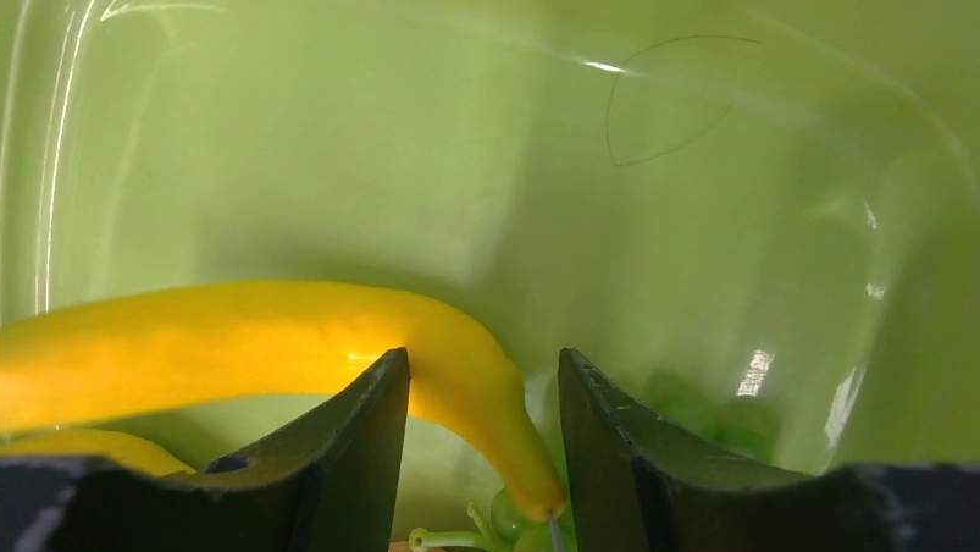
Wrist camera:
| side shift to align with the yellow fruit at (143, 353) | left by 9.0 cm |
| camera depth of the yellow fruit at (143, 353) | 13.8 cm |
